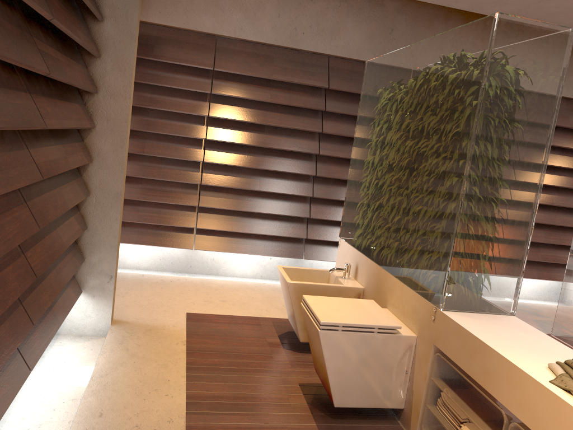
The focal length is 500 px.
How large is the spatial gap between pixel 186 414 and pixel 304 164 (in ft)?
8.70

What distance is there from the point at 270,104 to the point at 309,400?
104 inches

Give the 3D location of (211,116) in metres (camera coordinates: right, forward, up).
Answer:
(-0.62, 4.11, 0.81)

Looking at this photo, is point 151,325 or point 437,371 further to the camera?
point 151,325

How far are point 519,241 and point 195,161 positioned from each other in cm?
283

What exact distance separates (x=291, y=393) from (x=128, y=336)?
1.03m

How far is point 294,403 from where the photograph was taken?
236 cm

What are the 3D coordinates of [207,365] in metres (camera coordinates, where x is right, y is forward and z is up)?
(-0.42, 2.62, -0.79)

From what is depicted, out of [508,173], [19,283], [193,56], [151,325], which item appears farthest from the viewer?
[193,56]

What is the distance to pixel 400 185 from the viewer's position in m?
2.57

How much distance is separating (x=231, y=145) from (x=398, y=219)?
210cm

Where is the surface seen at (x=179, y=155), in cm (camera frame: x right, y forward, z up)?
(-89, 411, 49)

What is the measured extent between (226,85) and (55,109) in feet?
7.34

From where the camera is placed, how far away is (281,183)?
4.35 m

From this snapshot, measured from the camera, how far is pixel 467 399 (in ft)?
6.41

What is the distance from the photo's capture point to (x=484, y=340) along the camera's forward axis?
1.79m

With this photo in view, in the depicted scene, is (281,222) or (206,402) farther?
(281,222)

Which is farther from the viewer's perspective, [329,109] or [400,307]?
[329,109]

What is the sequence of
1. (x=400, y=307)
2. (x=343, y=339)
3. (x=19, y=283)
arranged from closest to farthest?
(x=19, y=283)
(x=343, y=339)
(x=400, y=307)

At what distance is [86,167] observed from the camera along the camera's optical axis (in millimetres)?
2775

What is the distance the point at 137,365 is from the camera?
2510 millimetres

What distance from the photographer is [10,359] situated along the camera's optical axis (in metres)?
1.83

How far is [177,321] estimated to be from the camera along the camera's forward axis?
10.3ft
